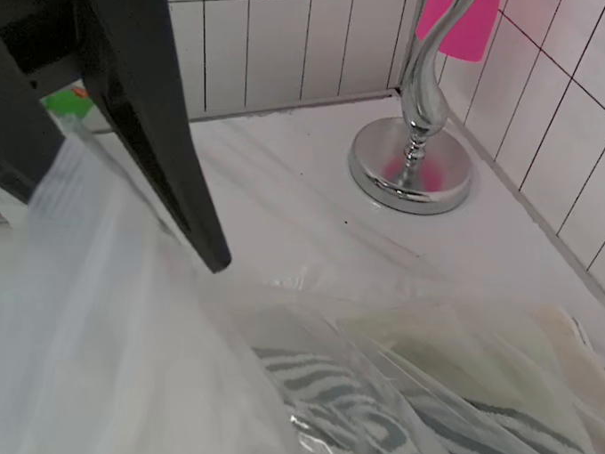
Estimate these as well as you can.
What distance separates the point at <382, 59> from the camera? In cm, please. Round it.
88 cm.

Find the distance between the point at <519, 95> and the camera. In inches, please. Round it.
29 in.

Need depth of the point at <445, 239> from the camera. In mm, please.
664 mm.

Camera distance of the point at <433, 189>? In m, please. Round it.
0.69 m.

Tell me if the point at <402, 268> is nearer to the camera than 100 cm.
Yep.

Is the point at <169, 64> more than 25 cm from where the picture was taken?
Nope.

